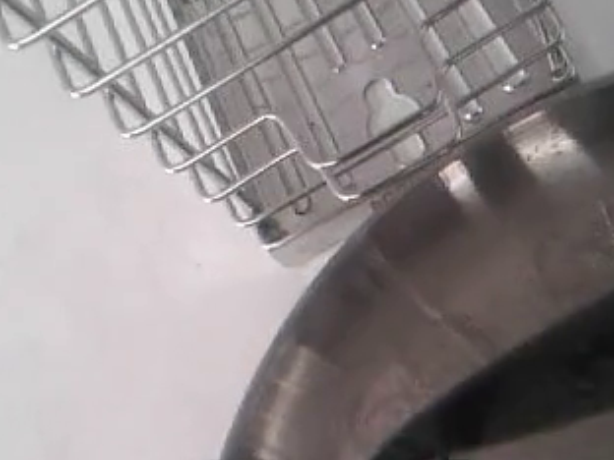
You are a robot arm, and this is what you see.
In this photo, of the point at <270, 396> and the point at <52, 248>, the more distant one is the point at <52, 248>.
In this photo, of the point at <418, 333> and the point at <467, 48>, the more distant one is the point at <467, 48>.
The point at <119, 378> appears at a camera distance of 0.31 m.
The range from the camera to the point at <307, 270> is 0.29 m.
